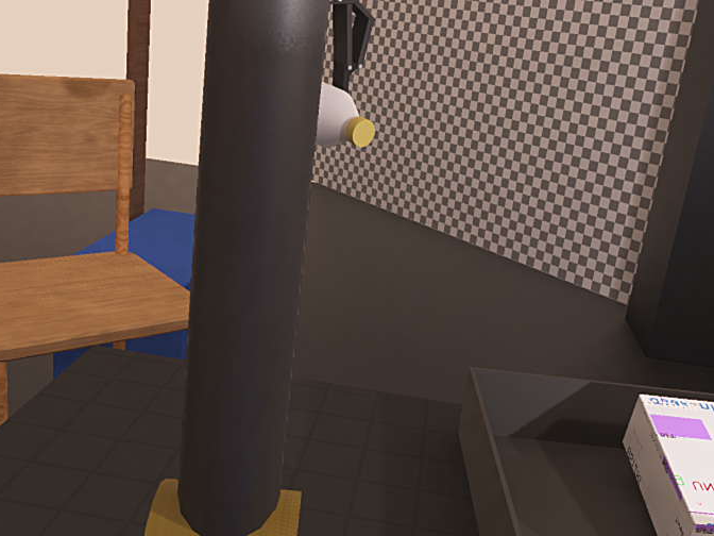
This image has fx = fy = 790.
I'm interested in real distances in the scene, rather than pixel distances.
[request] distance between the spot at pixel (290,156) and the spot at pixel (647,363)?
[reply] Around 8.7 feet
[request] Judge whether the spot at pixel (185,292) lies more than 10 feet away from the camera. Answer yes or no.
[reply] No
[request] Tell me the distance between the camera and the spot at pixel (369,475).
[reply] Around 2.4 feet
[request] Distance of the spot at pixel (68,136) from the lens?
[reply] Around 5.5 feet
[request] what is distance between the spot at pixel (369,475) and the spot at pixel (145,87)
[reply] Around 6.8 feet
